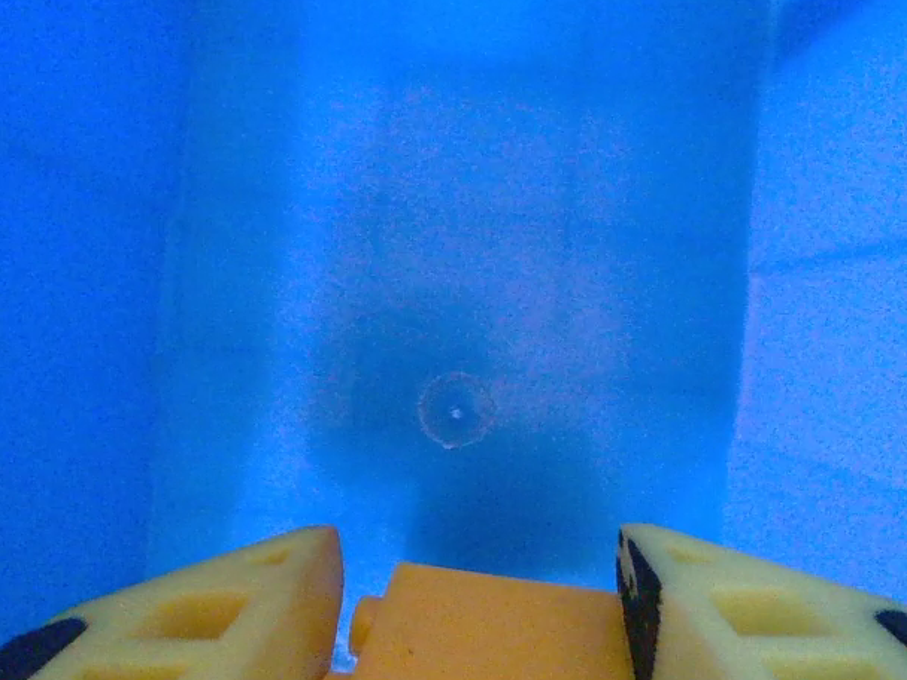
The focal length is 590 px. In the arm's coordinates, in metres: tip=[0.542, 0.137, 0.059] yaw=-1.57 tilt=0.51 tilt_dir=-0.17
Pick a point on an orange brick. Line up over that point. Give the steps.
Orange brick: at (488, 634)
Going straight down, the gripper lands at: (461, 504)
Error right in the picture ≈ 0.000 m
Error up in the picture ≈ -0.007 m
Picture right, in the arm's axes = (cos(yaw), sin(yaw)) = (cos(-1.57), sin(-1.57)) = (0.001, -1.000)
Picture up, in the arm's axes = (-sin(yaw), cos(yaw)) = (1.000, 0.001)
Move = error right × picture right + error up × picture up = 0.000 × (0.001, -1.000) + (-0.007) × (1.000, 0.001) = (-0.007, 0.000) m
New position = tip + move = (0.542, 0.137) + (-0.007, 0.000) = (0.535, 0.137) m
Distance to move = √((-0.007)² + 0.000²) = 0.007 m
Lined up before moving (within 0.02 m)? 0.007 < 0.02, so yes
